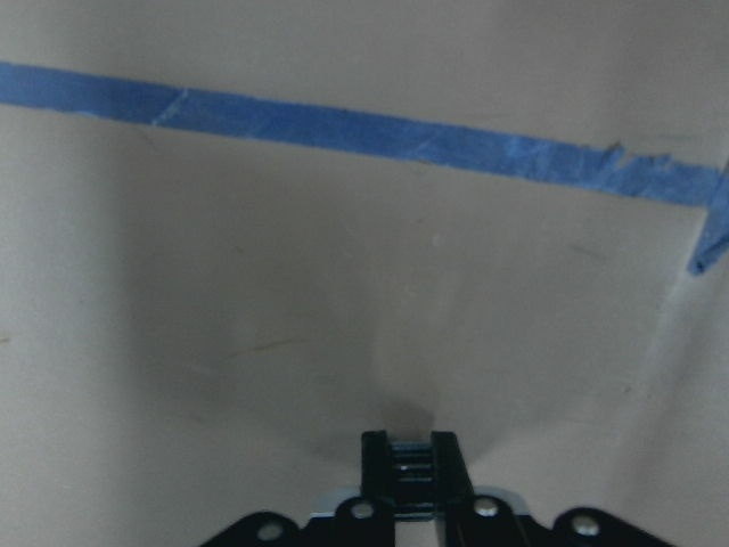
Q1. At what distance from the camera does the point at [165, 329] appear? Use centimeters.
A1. About 15.2 cm.

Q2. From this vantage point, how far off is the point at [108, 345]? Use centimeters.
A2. About 15.5 cm.

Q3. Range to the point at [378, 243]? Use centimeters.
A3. About 13.9 cm.

